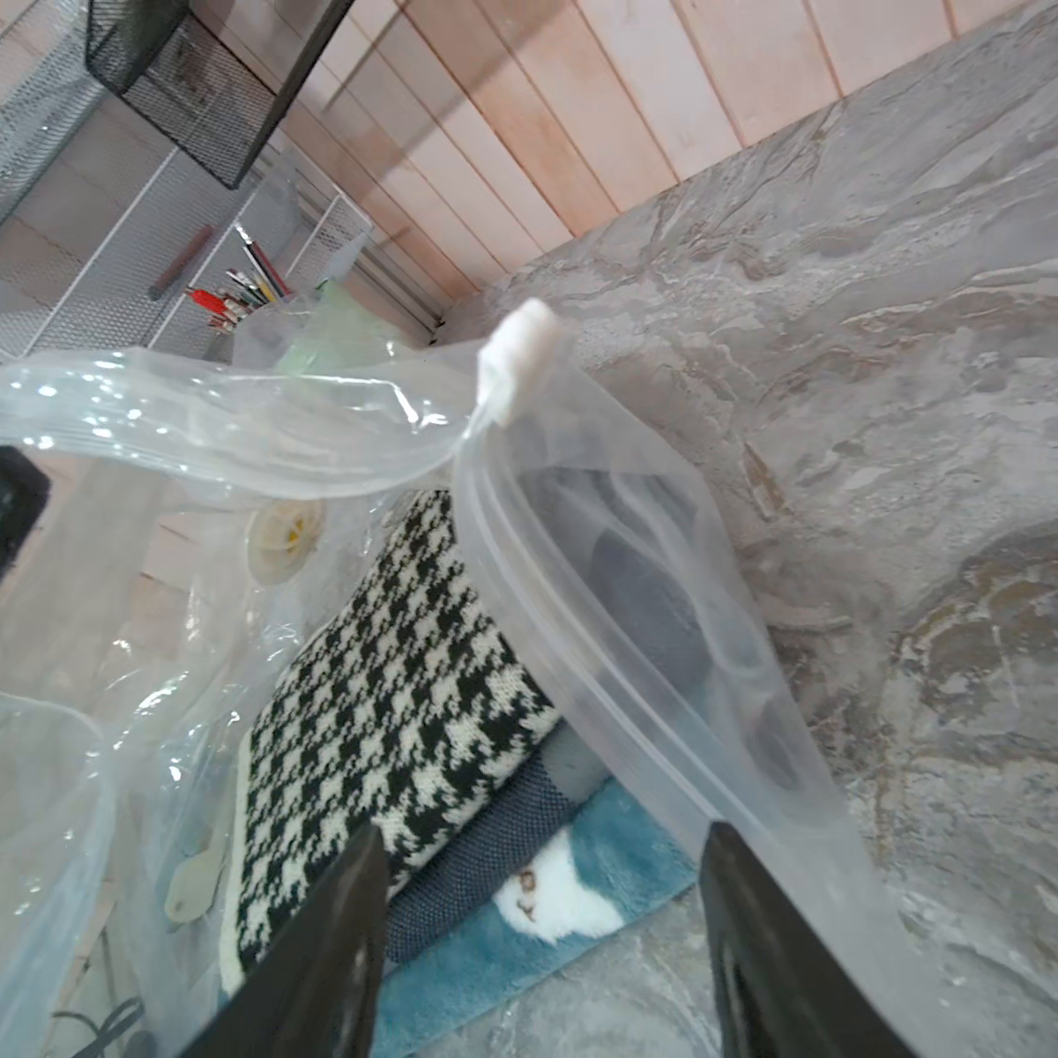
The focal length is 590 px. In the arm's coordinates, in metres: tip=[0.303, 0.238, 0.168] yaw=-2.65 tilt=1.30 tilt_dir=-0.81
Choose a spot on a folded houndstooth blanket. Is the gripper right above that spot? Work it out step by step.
Folded houndstooth blanket: pixel (396, 660)
Going straight down, the gripper lands at: (894, 972)
Offset right in the image ≈ -0.166 m
Offset up in the image ≈ 0.123 m
Image right, in the arm's axes = (cos(yaw), sin(yaw)) = (cos(-2.65), sin(-2.65)) = (-0.882, -0.472)
Image up, in the arm's axes = (-sin(yaw), cos(yaw)) = (0.472, -0.882)
Move = offset right · image right + offset up · image up = -0.166 · (-0.882, -0.472) + 0.123 · (0.472, -0.882) = (0.204, -0.030) m
New position = tip + move = (0.303, 0.238) + (0.204, -0.030) = (0.507, 0.208) m
Distance to move = √(0.204² + (-0.030)²) = 0.206 m
Lined up (within 0.02 m)? 0.206 ≥ 0.02, so no
